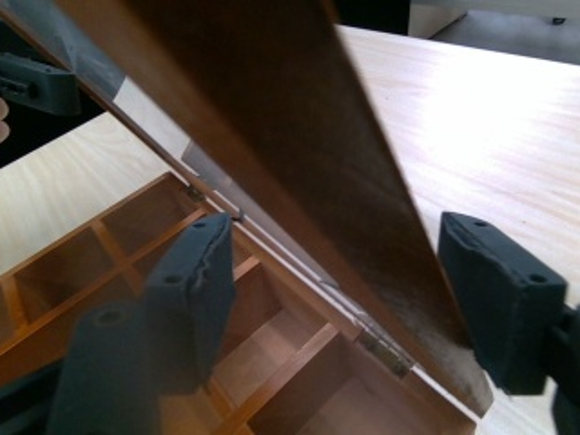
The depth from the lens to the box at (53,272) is 279 millimetres.
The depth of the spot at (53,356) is 236 millimetres.
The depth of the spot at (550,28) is 1755 millimetres.
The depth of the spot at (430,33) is 1828 millimetres.
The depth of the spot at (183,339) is 69 millimetres.
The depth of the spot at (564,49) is 1600 millimetres.
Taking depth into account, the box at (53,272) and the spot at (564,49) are 2003 millimetres apart.
